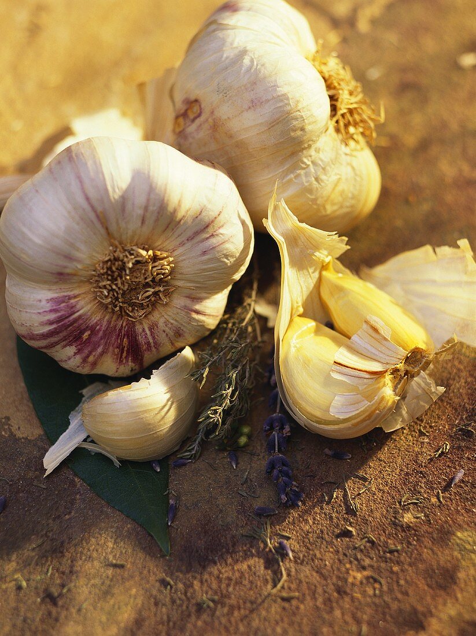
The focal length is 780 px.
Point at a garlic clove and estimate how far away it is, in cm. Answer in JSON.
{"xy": [328, 385], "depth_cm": 15.6}
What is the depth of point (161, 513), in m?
0.15
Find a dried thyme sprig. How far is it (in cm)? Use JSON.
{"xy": [229, 374], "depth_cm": 16.3}
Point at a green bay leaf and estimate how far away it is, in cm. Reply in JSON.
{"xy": [95, 468], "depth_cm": 16.1}
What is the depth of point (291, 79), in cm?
16.7
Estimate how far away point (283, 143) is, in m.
0.17
